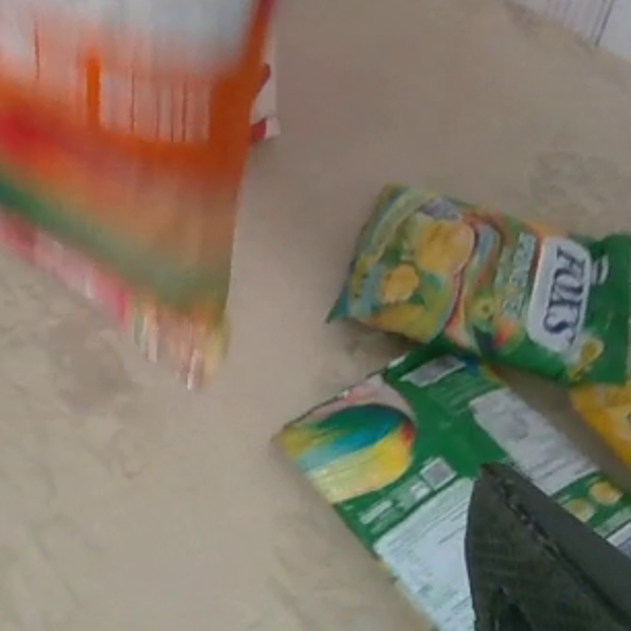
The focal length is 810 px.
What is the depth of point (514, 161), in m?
0.587
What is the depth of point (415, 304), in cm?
46.2
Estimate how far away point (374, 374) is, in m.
0.452
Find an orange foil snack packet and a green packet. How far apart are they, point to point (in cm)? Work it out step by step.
Orange foil snack packet: at (19, 5), depth ≈ 12.1 cm
Green packet: at (526, 295), depth ≈ 46.9 cm
Offset in the image plane ≈ 22.1 cm
Depth offset = 46.9 - 12.1 = 34.8 cm
Total distance = √(offset in the image plane² + depth offset²) = √(22.1² + 34.8²) = 41.2 cm
